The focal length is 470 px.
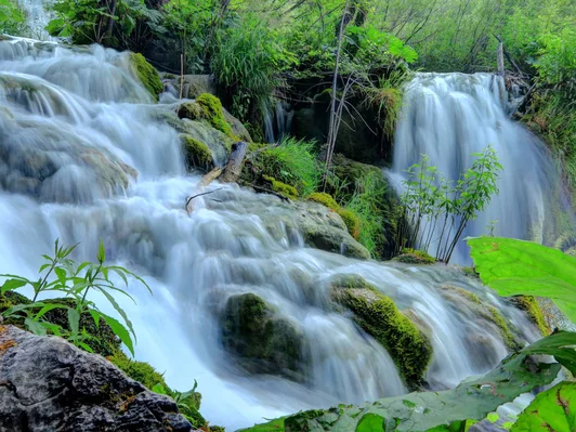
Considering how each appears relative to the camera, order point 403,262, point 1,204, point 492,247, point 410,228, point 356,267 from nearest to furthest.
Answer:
point 492,247
point 1,204
point 356,267
point 403,262
point 410,228

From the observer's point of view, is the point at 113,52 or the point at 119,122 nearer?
the point at 119,122

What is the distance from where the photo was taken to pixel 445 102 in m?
8.88

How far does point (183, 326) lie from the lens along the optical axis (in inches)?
126

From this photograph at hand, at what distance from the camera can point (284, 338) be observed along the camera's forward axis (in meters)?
3.13

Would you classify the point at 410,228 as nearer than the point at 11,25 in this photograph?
Yes

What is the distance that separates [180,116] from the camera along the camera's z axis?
649 cm

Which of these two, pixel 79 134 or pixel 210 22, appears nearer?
pixel 79 134

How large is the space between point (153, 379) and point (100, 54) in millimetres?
6832

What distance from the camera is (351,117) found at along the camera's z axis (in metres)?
8.30

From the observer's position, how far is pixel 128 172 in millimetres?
4945

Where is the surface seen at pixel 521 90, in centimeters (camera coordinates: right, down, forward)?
(483, -260, 969)

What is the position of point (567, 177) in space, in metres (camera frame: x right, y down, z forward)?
(5.14, -0.72, 8.59)

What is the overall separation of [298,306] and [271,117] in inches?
212

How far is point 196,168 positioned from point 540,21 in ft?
36.0

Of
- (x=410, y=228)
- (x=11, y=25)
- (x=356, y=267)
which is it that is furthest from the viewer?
(x=11, y=25)

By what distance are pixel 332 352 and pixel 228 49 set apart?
5925 millimetres

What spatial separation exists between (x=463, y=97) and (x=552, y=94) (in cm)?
165

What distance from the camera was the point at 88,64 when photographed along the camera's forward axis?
6.76 m

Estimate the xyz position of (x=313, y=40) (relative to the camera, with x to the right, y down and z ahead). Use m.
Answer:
(0.48, -3.30, 8.83)

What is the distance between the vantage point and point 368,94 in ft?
26.8

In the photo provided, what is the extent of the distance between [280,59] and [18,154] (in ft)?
15.8

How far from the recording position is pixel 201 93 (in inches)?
291
